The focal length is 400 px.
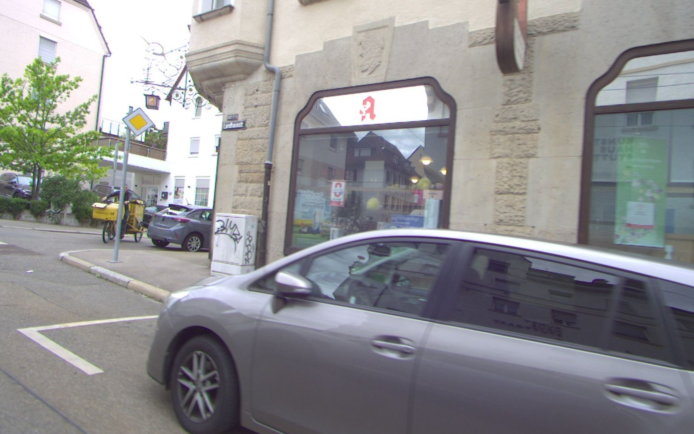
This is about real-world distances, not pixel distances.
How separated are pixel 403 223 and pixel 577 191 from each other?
2.44 m

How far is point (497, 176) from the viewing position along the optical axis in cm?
527

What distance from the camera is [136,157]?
94.0 ft

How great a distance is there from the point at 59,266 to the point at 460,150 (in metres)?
7.39

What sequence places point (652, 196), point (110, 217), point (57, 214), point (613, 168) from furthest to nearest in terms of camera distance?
point (57, 214) > point (110, 217) > point (613, 168) > point (652, 196)

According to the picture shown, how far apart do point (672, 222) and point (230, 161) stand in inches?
282

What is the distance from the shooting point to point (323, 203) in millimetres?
7374

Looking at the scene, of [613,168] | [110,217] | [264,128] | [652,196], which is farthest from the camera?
[110,217]

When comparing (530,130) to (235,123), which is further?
(235,123)

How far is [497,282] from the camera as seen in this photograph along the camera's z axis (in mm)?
2722

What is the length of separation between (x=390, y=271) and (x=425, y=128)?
115 inches

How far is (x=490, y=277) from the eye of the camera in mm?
3156

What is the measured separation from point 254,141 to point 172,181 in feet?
83.7

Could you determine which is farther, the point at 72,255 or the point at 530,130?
the point at 72,255

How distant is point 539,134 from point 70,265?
8.31 meters

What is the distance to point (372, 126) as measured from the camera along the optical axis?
643cm

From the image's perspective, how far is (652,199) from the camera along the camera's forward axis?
457cm

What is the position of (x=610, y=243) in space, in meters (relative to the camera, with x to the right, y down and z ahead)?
(3.15, 0.31, 4.69)

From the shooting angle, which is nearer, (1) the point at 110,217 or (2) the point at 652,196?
(2) the point at 652,196

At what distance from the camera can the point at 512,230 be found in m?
5.13

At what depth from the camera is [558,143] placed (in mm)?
4911

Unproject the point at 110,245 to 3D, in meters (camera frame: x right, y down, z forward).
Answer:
(-6.61, 0.79, 11.56)

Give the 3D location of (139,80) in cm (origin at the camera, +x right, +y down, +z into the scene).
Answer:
(-447, -284, 891)
